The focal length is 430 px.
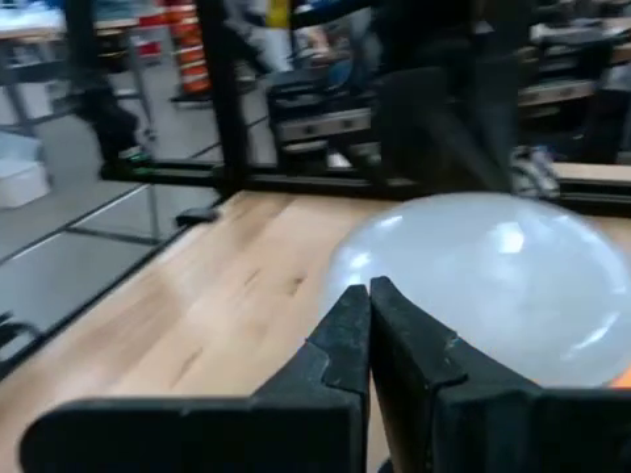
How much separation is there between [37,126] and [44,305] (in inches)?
71.30

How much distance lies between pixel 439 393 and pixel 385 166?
0.575 ft

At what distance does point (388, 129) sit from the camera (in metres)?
0.20

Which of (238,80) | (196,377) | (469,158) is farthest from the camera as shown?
(238,80)

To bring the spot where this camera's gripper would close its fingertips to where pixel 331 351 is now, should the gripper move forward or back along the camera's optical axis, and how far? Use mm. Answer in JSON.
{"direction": "back", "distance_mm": 40}

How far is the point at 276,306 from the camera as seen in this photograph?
0.39 m

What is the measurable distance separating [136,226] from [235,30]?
2126 mm

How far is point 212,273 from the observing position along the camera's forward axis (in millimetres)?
450

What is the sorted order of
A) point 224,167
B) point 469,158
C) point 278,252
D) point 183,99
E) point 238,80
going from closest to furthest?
1. point 469,158
2. point 278,252
3. point 238,80
4. point 224,167
5. point 183,99

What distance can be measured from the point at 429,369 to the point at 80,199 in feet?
10.65

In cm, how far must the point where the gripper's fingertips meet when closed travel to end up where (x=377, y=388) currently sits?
2.3

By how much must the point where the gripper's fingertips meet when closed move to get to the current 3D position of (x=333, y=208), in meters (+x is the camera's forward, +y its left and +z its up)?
(0.454, -0.010, 0.056)

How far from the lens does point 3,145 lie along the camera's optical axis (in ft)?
9.27

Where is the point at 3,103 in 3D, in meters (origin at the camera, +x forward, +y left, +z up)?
(2.904, 2.108, 0.902)

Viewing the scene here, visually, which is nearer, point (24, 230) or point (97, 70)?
point (97, 70)

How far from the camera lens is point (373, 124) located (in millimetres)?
211

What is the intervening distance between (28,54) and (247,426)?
366.9cm

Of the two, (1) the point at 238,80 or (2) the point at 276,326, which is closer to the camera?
(2) the point at 276,326

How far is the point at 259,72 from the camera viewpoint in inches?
22.43

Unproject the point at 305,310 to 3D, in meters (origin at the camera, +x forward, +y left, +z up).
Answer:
(0.383, 0.008, -0.067)

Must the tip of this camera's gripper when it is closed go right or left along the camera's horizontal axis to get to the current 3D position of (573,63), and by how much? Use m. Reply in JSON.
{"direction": "right", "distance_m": 0.122}

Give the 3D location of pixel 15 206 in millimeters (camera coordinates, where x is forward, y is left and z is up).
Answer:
(2838, 1979, 195)

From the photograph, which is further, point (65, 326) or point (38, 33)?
point (38, 33)

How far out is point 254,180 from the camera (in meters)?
0.64

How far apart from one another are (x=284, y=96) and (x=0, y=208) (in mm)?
3354

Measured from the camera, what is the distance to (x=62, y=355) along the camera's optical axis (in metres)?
0.36

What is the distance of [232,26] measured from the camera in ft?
1.79
